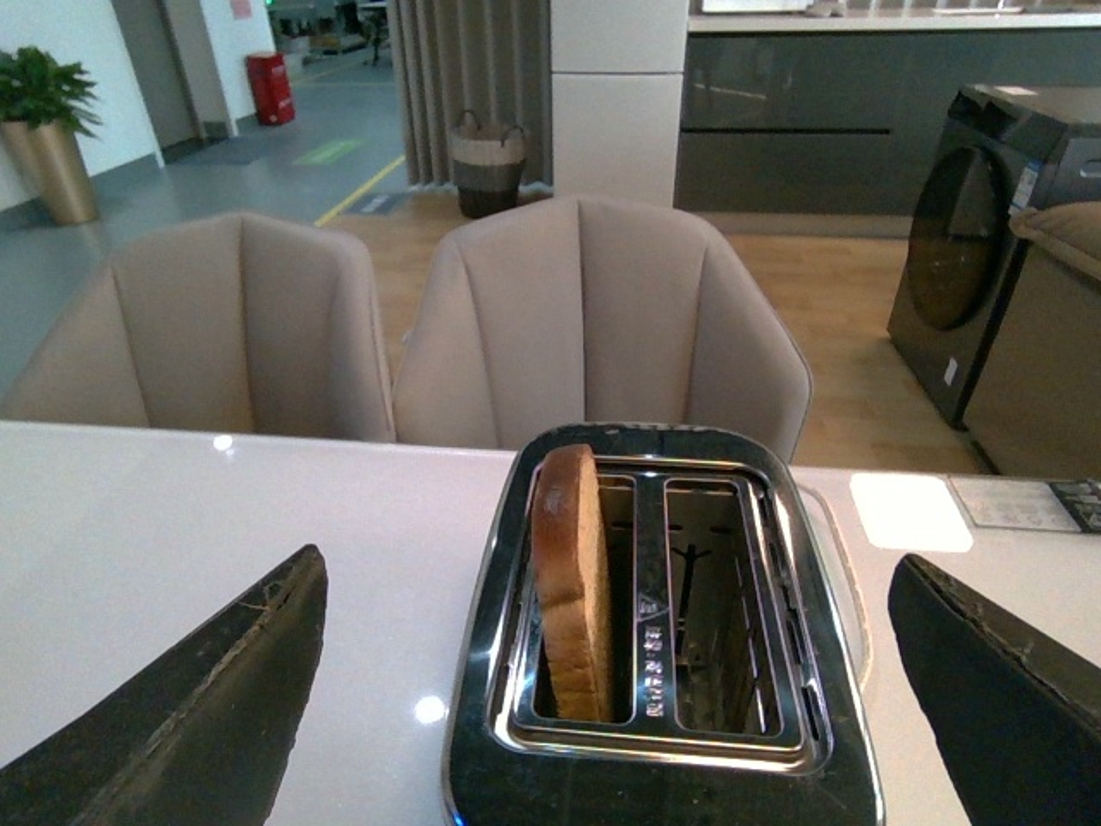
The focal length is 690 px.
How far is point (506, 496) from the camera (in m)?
0.35
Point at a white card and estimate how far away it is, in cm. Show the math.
Pixel: (907, 510)
Edge pixels: (857, 510), (962, 515)
Span in the image = √((962 − 857)² + (515 − 510)²) = 105 px
Physical span ≈ 9.5 cm
Depth = focal length × physical span / span in the image = 690 × 9.5 / 105 = 62.4 cm
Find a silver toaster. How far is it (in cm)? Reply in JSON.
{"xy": [663, 783], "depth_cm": 22.1}
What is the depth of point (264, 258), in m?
0.84
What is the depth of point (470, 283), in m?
0.82
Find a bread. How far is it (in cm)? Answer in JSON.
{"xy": [568, 584], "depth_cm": 25.3}
